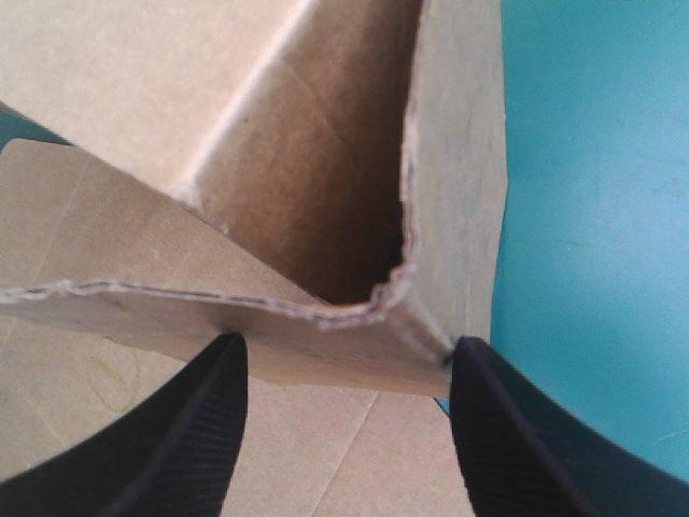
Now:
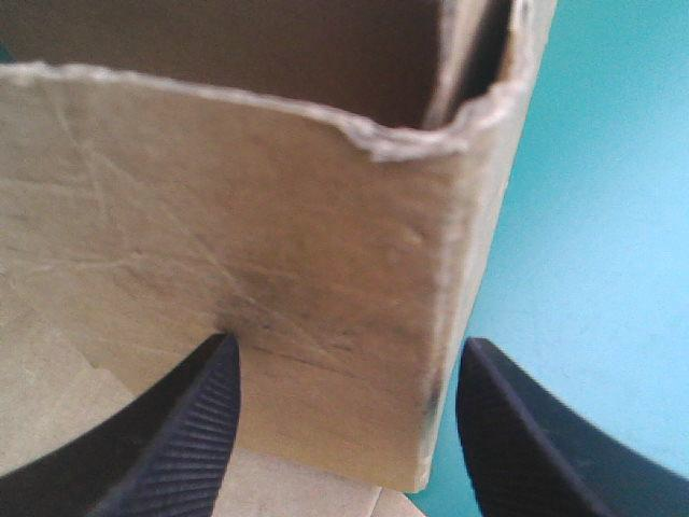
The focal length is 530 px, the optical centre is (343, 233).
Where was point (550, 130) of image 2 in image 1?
out of view
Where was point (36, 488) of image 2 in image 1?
on the gripper
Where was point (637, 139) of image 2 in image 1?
out of view
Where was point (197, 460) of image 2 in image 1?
on the gripper
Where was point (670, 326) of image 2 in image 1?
out of view
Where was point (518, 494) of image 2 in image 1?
on the gripper
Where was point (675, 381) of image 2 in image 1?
out of view
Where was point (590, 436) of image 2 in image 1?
on the gripper
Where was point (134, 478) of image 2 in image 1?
on the gripper
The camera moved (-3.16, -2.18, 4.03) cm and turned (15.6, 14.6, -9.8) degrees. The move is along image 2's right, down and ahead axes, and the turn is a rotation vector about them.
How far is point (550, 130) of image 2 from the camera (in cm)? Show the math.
Match in image 1: out of view, so can't triangulate
Estimated depth ≈ 26.9 cm
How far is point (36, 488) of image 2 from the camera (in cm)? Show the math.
Match in image 1: it moves with the camera, so can't triangulate
Estimated depth ≈ 6.3 cm
